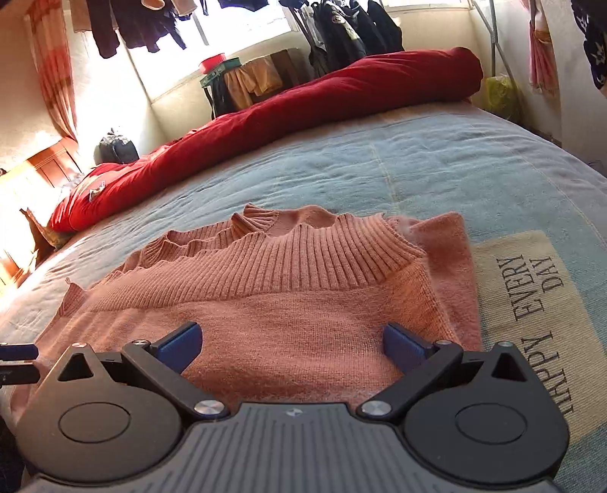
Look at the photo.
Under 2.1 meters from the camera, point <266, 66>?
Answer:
Yes.
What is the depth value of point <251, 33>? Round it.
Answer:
1.81 meters.
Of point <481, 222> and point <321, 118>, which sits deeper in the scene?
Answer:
Point <321, 118>.
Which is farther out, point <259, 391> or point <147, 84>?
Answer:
Point <147, 84>.
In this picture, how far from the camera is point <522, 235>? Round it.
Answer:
0.17 meters.
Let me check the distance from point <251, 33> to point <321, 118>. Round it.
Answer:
2.01 meters.
